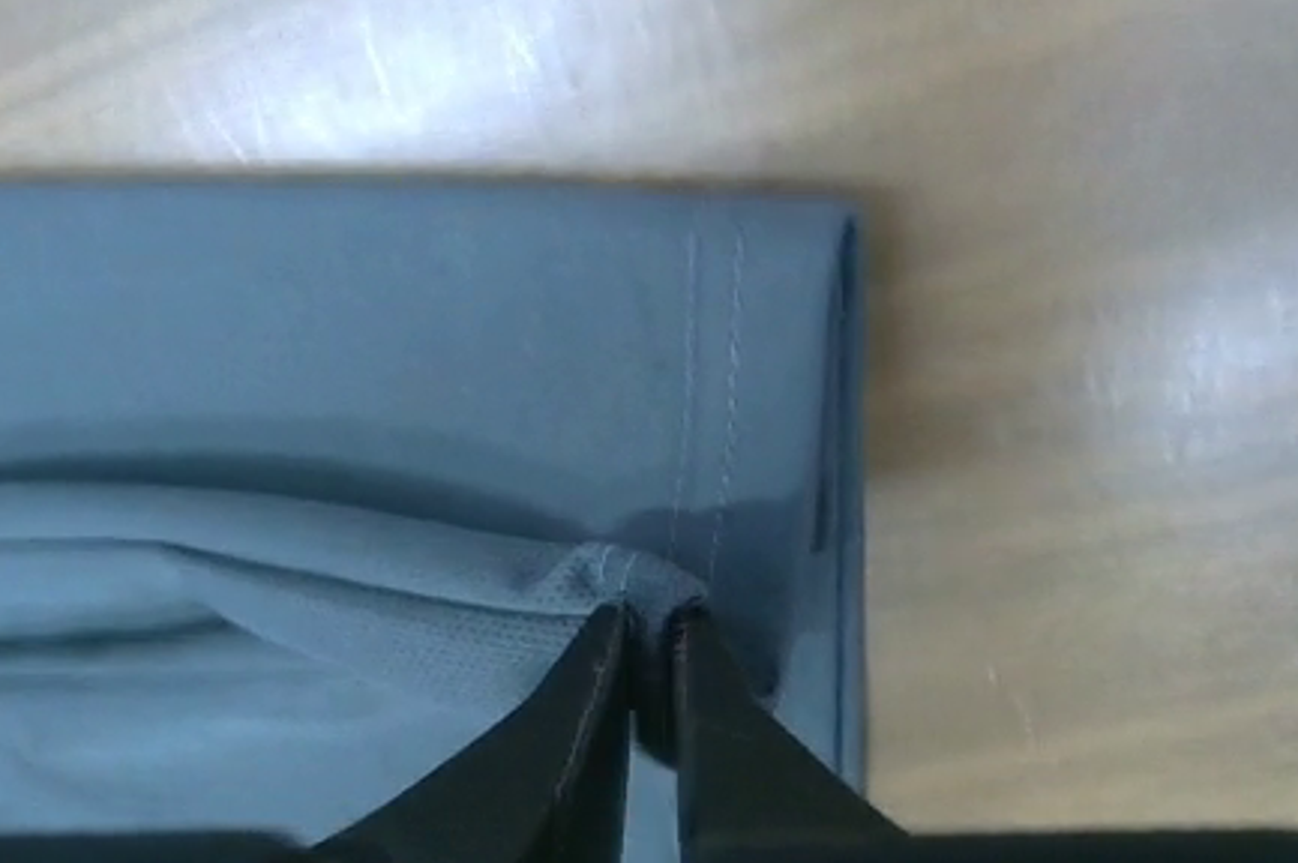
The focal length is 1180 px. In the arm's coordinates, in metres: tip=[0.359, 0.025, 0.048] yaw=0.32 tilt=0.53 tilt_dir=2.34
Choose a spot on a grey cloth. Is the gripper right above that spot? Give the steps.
Grey cloth: at (160, 501)
Spot straight below the gripper: (699, 542)
Gap right in the image ≈ -0.090 m
Gap up in the image ≈ -0.001 m
Image right, in the arm's axes = (cos(yaw), sin(yaw)) = (cos(0.32), sin(0.32)) = (0.949, 0.315)
Image up, in the arm's axes = (-sin(yaw), cos(yaw)) = (-0.315, 0.949)
Move = gap right × image right + gap up × image up = -0.090 × (0.949, 0.315) + (-0.001) × (-0.315, 0.949) = (-0.085, -0.029) m
New position = tip + move = (0.359, 0.025) + (-0.085, -0.029) = (0.274, -0.004) m
Length of the move = √((-0.085)² + (-0.029)²) = 0.090 m
Lined up (within 0.02 m)? 0.090 ≥ 0.02, so no
